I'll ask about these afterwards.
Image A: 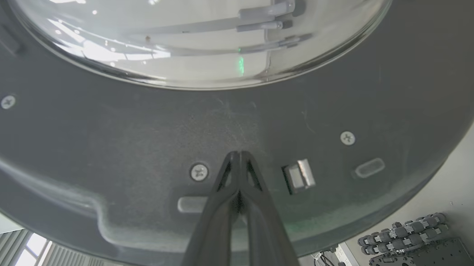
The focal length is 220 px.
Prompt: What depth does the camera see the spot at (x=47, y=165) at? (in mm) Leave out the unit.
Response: 112

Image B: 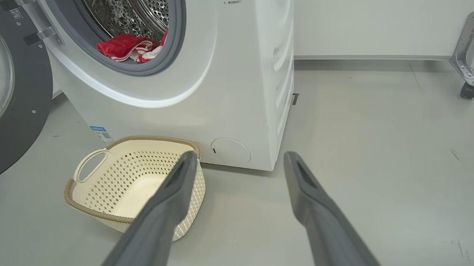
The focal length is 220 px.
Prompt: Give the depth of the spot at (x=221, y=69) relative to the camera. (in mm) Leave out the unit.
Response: 400

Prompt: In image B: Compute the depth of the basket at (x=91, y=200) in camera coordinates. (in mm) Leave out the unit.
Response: 502

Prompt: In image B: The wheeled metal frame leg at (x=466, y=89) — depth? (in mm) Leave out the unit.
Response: 689

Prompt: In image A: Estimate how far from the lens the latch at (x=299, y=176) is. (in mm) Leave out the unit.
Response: 122

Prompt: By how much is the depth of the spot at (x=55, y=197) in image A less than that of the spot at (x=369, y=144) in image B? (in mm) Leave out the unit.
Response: 514

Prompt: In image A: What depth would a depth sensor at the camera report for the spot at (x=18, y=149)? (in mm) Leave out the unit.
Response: 113

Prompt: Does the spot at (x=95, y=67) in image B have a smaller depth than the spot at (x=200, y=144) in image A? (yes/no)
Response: No.

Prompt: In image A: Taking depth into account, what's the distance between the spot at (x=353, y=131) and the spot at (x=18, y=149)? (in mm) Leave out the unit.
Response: 191

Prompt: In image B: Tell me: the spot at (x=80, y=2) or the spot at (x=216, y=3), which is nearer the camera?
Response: spot at (x=216, y=3)

